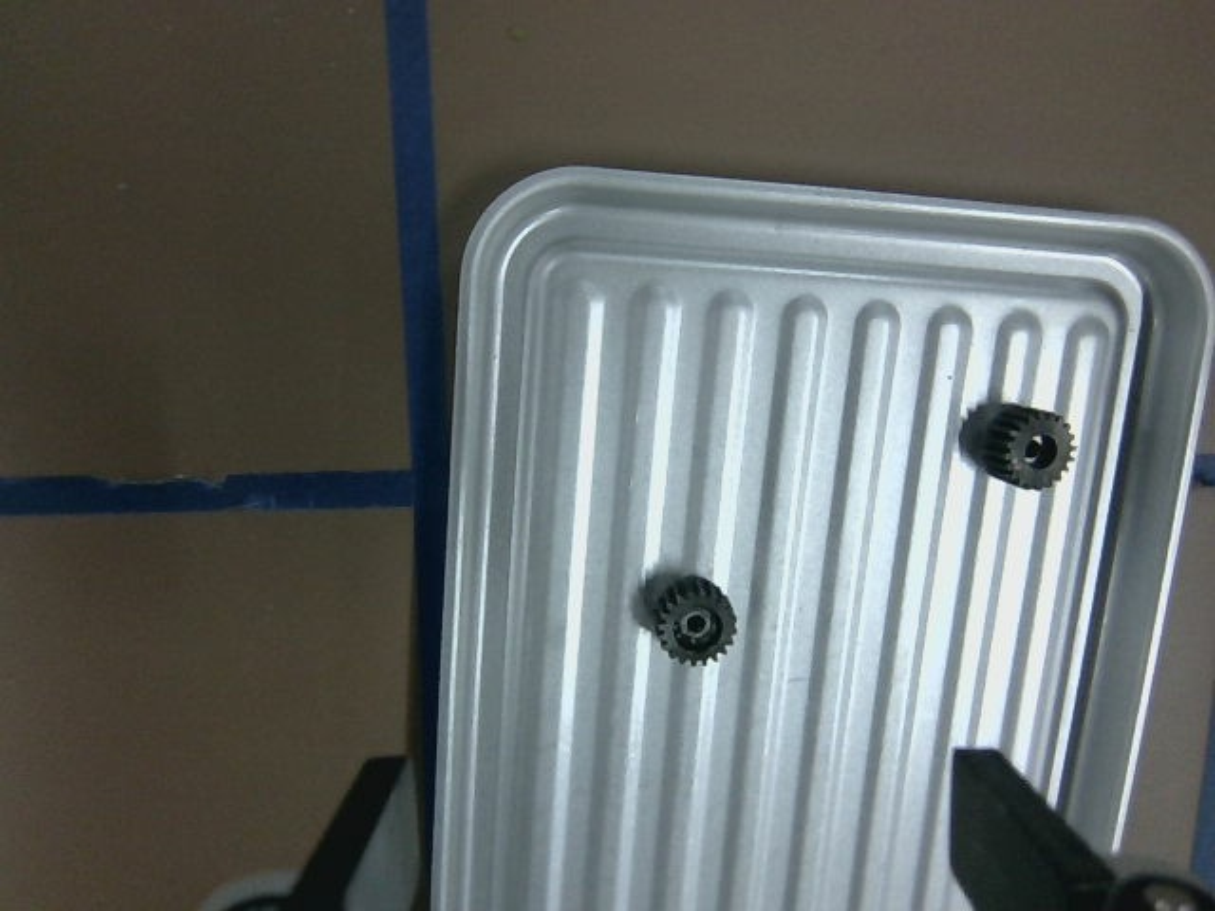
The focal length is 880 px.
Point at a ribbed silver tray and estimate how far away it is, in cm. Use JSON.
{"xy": [724, 378], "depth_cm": 23.1}
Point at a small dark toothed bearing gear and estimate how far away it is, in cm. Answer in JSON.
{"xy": [693, 612], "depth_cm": 23.2}
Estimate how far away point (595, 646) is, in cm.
23.9
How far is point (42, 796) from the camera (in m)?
0.23
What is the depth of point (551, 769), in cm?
24.4
